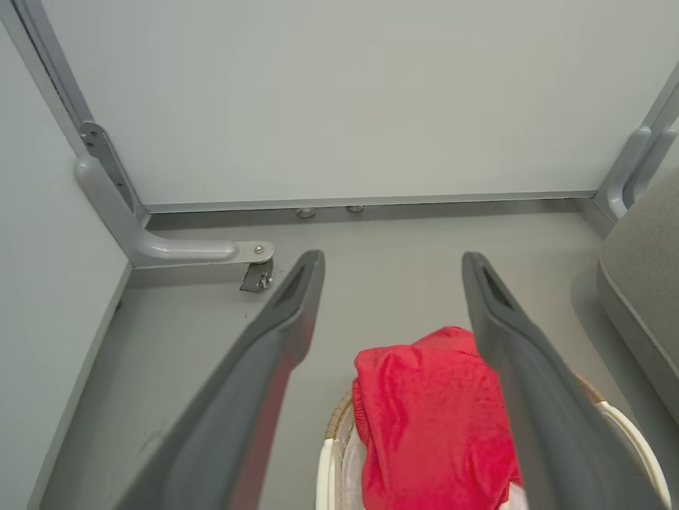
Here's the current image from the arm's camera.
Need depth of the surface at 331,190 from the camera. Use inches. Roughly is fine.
26 inches
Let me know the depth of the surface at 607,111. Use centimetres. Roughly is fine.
56 centimetres
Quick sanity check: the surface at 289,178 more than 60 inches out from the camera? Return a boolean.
false
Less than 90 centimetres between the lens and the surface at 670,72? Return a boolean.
true
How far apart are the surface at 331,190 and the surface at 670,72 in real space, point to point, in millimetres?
649 millimetres
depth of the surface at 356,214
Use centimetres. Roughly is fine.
76 centimetres
